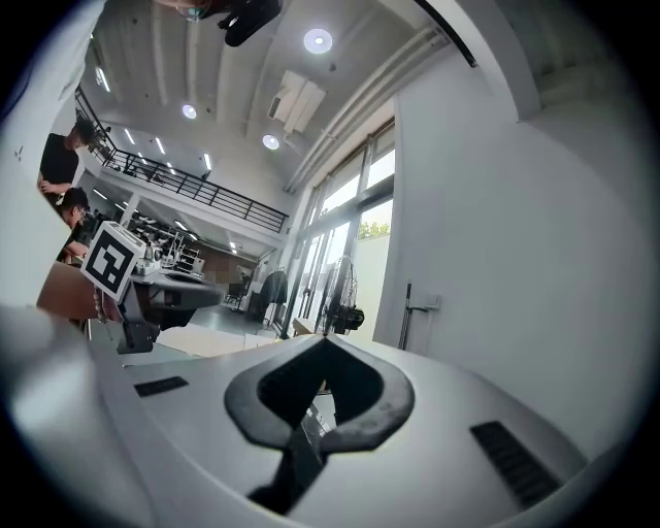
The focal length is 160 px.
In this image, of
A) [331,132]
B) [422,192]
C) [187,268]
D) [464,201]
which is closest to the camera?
[464,201]

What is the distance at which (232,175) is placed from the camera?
4.89m

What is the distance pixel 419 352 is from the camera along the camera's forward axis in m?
0.72

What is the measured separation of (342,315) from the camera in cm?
96.4

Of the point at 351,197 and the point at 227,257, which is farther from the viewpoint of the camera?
the point at 227,257

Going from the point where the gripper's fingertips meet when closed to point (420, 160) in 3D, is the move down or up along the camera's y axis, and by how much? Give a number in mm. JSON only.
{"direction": "up", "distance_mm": 942}

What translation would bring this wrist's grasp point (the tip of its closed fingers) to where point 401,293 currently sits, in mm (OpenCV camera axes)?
(502, 178, 854)

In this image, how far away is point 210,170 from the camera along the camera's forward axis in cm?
447.1

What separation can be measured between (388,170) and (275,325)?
4.41m

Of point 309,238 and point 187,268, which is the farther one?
point 187,268

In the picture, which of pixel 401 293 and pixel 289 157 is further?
pixel 289 157

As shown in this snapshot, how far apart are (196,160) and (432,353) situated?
7.78 m

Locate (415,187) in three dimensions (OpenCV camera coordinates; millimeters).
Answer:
(736, -599, 1132)

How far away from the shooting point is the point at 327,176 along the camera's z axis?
182.67 inches

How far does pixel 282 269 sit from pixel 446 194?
12.270 feet

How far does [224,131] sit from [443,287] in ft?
25.30

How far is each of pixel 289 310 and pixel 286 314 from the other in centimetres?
19.0

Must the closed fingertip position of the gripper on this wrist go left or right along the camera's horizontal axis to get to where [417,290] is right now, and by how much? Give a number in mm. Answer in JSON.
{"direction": "right", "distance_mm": 567}

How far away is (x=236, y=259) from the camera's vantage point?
5341mm

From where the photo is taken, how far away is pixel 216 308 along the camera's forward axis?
12.371 ft

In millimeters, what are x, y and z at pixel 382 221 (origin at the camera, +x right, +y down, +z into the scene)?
(723, -494, 1951)

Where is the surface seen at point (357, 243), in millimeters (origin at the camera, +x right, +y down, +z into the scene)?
(447, -220, 2269)

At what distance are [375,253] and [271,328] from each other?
3.42 meters

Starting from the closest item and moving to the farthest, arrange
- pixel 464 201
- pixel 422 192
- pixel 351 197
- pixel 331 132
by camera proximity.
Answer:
pixel 464 201 → pixel 422 192 → pixel 351 197 → pixel 331 132

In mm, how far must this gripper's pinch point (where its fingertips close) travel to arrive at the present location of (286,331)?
3811

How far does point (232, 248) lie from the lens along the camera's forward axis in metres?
5.29

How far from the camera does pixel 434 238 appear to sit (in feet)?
2.88
